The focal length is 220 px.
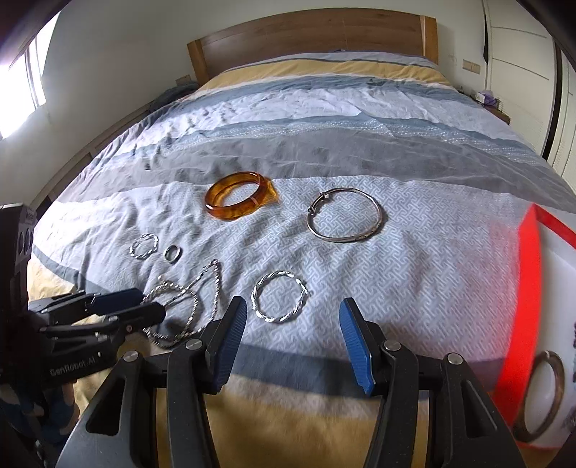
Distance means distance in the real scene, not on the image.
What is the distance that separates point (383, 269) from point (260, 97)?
710 mm

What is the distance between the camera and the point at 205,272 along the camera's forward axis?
0.182 metres

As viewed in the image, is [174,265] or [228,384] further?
[174,265]

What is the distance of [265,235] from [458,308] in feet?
0.554

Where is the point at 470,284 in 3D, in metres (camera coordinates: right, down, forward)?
(0.136, 0.030, 0.128)

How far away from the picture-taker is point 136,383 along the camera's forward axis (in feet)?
0.160

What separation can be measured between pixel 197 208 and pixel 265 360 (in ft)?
0.625

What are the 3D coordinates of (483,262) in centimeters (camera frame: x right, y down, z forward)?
(16.0, 1.5, 13.5)

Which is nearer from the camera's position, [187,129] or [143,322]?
[143,322]

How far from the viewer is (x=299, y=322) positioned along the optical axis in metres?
0.140

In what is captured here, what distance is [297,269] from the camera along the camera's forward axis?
0.167m

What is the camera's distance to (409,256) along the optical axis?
0.506ft

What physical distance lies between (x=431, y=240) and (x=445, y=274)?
0.033m

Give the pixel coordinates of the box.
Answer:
(522, 310)

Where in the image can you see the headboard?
(310, 40)

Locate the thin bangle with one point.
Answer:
[346,220]

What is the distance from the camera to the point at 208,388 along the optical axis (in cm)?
6.1

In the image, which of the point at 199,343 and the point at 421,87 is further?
the point at 421,87

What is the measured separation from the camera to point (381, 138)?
290 millimetres

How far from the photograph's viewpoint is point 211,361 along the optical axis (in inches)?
2.68
